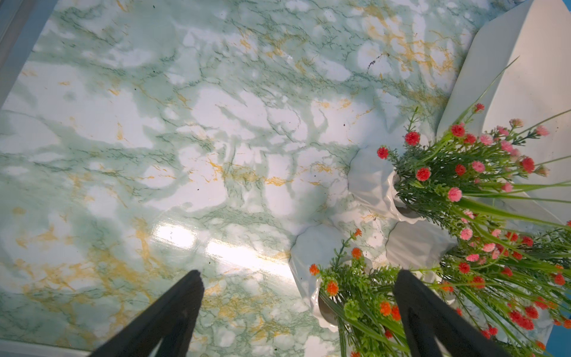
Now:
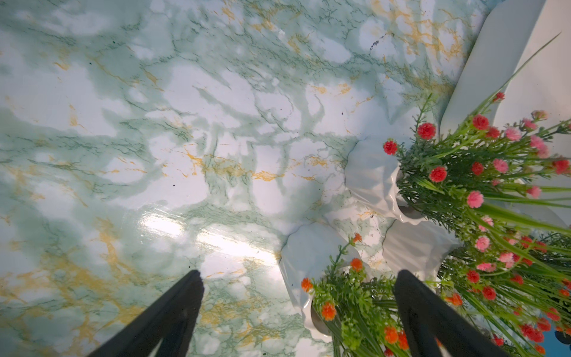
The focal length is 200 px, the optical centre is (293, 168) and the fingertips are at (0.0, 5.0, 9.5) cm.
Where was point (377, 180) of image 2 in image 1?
[376, 183]
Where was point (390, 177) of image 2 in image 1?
[387, 180]
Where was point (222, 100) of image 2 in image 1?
[239, 115]
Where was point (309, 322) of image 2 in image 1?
[316, 311]
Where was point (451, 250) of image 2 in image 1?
[449, 248]
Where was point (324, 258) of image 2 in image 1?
[330, 253]
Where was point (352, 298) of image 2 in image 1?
[353, 282]
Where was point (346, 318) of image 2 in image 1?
[348, 300]
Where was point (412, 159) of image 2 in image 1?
[403, 163]
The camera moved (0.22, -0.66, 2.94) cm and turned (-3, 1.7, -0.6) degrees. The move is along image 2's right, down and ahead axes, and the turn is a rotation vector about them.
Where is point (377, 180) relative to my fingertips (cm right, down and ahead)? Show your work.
In image 1: (376, 183)
Lens distortion: small
With the camera's turn undone = (376, 183) rotated by (3, -1.7, 0.6) degrees = (369, 173)
Parallax in x = 369 - 377 = -8 px, too small to triangulate
Depth ~ 21.4 cm
Right of the camera = (x - centre x) * depth / focal length = (377 - 293) * 21.4 / 200 = 9.0 cm
Down from the camera = (y - centre y) * depth / focal length = (180 - 168) * 21.4 / 200 = 1.3 cm
From the fingertips = (right, down, depth) - fingertips = (9.0, 1.3, 21.4) - (0.0, 5.0, 9.5) = (9.0, -3.7, 11.9) cm
Between the fingers? no
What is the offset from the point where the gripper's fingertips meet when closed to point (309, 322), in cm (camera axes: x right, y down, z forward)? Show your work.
In image 1: (316, 311)
Lens distortion: small
With the camera's turn undone = (316, 311) rotated by (3, -1.7, 0.6) degrees = (308, 296)
Parallax in y = 296 - 322 = -26 px
Pixels from centre = 296 - 168 = 128 px
Depth = (focal length * move down - pixels from centre * move ahead) / parallax = (200 * (-0.66) - 128 * 2.94) / (-26) = (-132 - 376.32) / (-26) = -508.32 / (-26) = 19.6 cm
Right of the camera ~ 1.5 cm
Down from the camera ~ 14.3 cm
From the fingertips = (right, down, depth) - fingertips = (1.5, 14.3, 19.6) - (0.0, 5.0, 9.5) = (1.5, 9.3, 10.1) cm
Between the fingers? no
